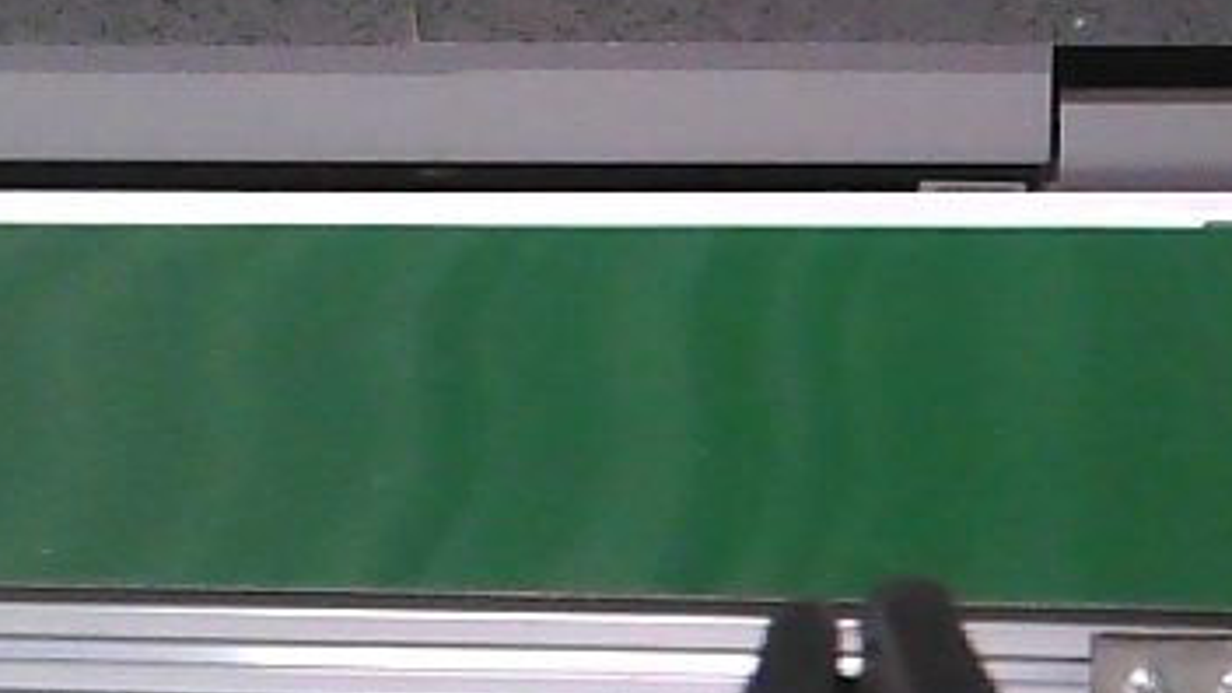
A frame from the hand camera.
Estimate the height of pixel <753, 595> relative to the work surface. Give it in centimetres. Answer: about 7.0 cm
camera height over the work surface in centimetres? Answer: about 25.9 cm
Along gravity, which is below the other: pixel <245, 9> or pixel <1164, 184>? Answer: pixel <1164, 184>
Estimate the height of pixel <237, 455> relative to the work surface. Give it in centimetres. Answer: about 7.1 cm
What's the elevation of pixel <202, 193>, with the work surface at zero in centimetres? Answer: about 0.0 cm
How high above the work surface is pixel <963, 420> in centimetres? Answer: about 7.0 cm
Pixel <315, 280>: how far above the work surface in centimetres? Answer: about 7.1 cm
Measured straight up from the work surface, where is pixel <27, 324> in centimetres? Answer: about 7.1 cm
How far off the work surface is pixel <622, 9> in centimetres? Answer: about 7.2 cm
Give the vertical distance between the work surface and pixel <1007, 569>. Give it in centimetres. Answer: about 7.0 cm
